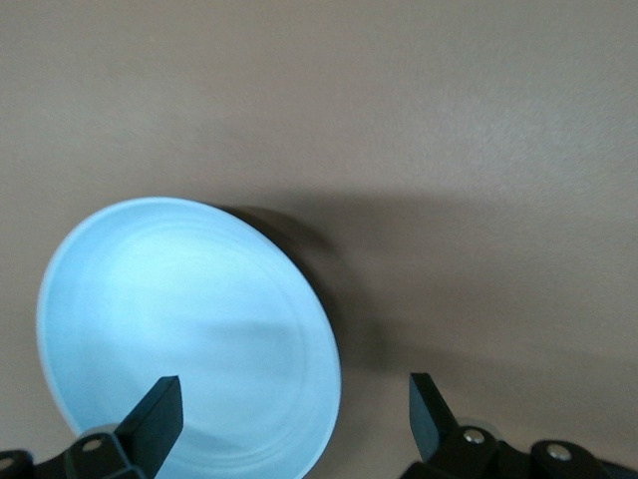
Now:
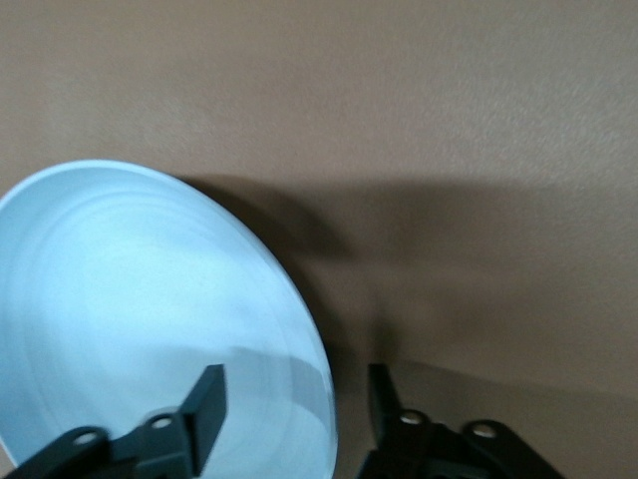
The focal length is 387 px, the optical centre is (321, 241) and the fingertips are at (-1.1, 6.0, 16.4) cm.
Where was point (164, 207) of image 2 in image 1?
[209, 229]
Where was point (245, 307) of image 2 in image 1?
[267, 298]
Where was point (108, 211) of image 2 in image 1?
[163, 232]
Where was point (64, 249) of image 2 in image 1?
[122, 260]
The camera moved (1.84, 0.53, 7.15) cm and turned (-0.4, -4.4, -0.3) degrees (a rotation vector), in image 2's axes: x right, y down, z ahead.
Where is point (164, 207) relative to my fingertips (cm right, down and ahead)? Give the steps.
Same point in image 1: (209, 229)
Lens distortion: small
Without the rotation = (209, 229) rotated by (0.4, 4.4, 0.3) degrees = (241, 226)
Disparity in x = 241 - 164 = 77 px
Pixels from centre = 241 - 321 = -80 px
Depth = (focal length * move right - pixels from centre * move ahead) / disparity = (387 * 1.84 - (-80) * 7.15) / 77 = (712.08 - (-572)) / 77 = 1284.08 / 77 = 16.7 cm
Right of the camera = (x - centre x) * depth / focal length = (164 - 321) * 16.7 / 387 = -6.8 cm
Down from the camera = (y - centre y) * depth / focal length = (207 - 241) * 16.7 / 387 = -1.5 cm
From the fingertips = (right, down, depth) - fingertips = (-6.8, -1.5, 16.7) - (-1.1, 6.0, 16.4) = (-5.7, -7.5, 0.3) cm
Between the fingers? no
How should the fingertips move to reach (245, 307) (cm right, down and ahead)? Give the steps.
Same point in image 1: (267, 298)
Lens distortion: small
Without the rotation = (267, 298) rotated by (0.4, 4.4, 0.3) degrees = (297, 295)
Disparity in x = 297 - 245 = 52 px
Pixels from centre = 297 - 321 = -24 px
Depth = (focal length * move right - pixels from centre * move ahead) / disparity = (387 * 1.84 - (-24) * 7.15) / 52 = (712.08 - (-171.6)) / 52 = 883.68 / 52 = 17.0 cm
Right of the camera = (x - centre x) * depth / focal length = (245 - 321) * 17.0 / 387 = -3.3 cm
Down from the camera = (y - centre y) * depth / focal length = (307 - 241) * 17.0 / 387 = 2.9 cm
From the fingertips = (right, down, depth) - fingertips = (-3.3, 2.9, 17.0) - (-1.1, 6.0, 16.4) = (-2.2, -3.1, 0.6) cm
Between the fingers? no
